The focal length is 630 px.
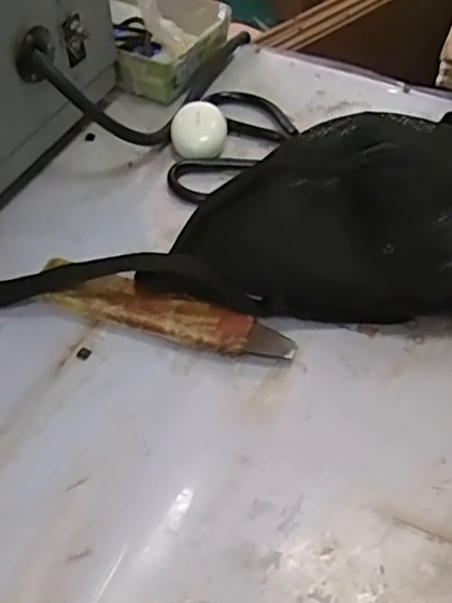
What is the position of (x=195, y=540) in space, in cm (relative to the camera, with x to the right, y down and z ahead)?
(-1.7, 13.2, 34.2)

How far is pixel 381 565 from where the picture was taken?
1.094 feet

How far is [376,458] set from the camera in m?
0.37

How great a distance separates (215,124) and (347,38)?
512mm

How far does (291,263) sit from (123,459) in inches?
6.79

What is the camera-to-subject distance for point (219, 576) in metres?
0.33

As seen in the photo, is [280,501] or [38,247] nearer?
[280,501]

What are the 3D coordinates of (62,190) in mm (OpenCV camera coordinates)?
(-134, -91, 518)

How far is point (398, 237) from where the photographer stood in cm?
42.4

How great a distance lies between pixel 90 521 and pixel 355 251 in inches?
9.35

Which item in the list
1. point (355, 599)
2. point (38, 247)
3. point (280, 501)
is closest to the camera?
point (355, 599)

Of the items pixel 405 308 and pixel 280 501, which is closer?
pixel 280 501

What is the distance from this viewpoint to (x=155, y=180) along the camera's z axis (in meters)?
0.54

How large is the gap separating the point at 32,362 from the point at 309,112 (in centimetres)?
34.5

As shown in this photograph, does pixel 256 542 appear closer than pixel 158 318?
Yes

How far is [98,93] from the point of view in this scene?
0.58m

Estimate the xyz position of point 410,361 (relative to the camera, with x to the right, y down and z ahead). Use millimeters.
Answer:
(121, 40, 418)

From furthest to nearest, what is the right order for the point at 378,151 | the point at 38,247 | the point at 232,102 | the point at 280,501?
the point at 232,102, the point at 38,247, the point at 378,151, the point at 280,501

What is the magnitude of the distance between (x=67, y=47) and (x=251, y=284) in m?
0.25

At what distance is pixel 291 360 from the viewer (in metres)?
0.41

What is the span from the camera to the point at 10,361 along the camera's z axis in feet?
1.36

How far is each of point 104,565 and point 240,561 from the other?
7.4 centimetres

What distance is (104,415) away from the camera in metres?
0.39
